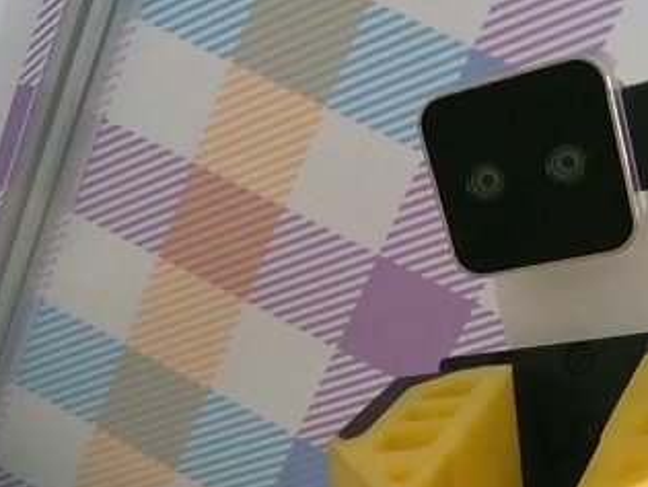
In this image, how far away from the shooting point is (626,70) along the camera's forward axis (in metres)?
0.590

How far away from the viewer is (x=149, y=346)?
73.0 centimetres

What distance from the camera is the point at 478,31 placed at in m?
0.621

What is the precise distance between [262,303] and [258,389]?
7.7 cm

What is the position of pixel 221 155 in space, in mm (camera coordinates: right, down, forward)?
(-84, -72, 692)

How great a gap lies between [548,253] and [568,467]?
46 millimetres

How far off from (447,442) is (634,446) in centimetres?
3.0

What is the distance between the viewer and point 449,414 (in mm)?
138

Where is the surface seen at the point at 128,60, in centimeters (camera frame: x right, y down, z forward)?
(-16.1, -15.1, 70.8)

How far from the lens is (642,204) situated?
6.72 inches

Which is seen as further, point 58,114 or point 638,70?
point 58,114

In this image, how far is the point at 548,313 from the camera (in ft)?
0.597

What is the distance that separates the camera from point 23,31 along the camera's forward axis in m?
0.656

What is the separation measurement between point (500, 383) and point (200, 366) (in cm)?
59.4

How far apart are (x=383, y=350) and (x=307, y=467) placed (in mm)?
128

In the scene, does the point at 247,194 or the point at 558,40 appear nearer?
the point at 558,40

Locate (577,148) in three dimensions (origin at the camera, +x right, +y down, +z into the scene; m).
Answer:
(0.052, -0.019, 0.165)

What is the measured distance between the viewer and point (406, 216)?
2.134 ft

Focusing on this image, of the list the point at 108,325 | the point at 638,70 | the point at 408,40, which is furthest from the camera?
the point at 108,325

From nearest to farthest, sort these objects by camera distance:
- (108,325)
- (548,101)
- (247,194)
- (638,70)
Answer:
(548,101) < (638,70) < (247,194) < (108,325)

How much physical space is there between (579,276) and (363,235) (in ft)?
1.593

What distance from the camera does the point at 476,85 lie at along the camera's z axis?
0.558 ft

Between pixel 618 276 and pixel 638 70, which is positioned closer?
pixel 618 276
